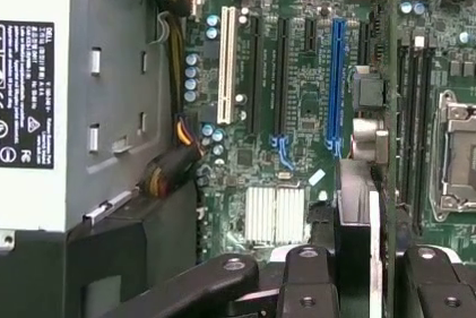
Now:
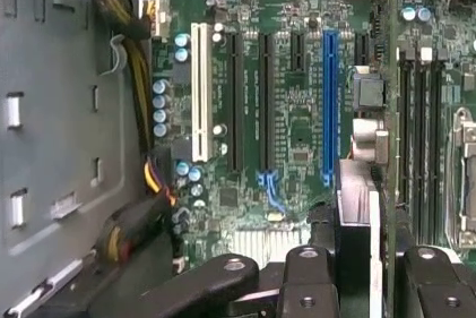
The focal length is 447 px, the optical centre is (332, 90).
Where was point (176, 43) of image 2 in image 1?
[208, 23]
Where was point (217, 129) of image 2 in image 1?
[239, 98]
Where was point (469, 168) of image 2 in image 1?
[452, 141]
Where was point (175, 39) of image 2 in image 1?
[207, 19]
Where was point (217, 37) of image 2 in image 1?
[243, 20]
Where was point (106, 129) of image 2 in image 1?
[150, 90]
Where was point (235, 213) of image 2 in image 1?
[250, 171]
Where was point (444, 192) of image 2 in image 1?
[430, 162]
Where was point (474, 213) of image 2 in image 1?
[454, 180]
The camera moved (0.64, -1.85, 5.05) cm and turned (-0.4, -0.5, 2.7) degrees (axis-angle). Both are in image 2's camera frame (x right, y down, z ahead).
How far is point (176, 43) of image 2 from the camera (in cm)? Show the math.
In image 1: (208, 23)
Lens distortion: small
With the camera's turn undone = (208, 23) rotated by (0.4, 0.5, -2.7) degrees = (209, 26)
Disparity in x = 209 - 176 = 33 px
Pixels from centre = 209 - 332 = -123 px
Depth = (focal length * move right - pixels from centre * move ahead) / disparity = (447 * 0.64 - (-123) * 5.05) / 33 = (286.08 - (-621.15)) / 33 = 907.23 / 33 = 27.5 cm
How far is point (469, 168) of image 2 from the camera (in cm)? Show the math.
In image 1: (452, 141)
Lens distortion: small
With the camera's turn undone = (452, 141) rotated by (0.4, 0.5, -2.7) degrees = (458, 132)
Disparity in y = 132 - 168 = -36 px
Pixels from centre = 132 - 90 = 42 px
Depth = (focal length * move down - pixels from centre * move ahead) / disparity = (447 * (-1.85) - 42 * 5.05) / (-36) = (-826.95 - 212.1) / (-36) = -1039.05 / (-36) = 28.9 cm
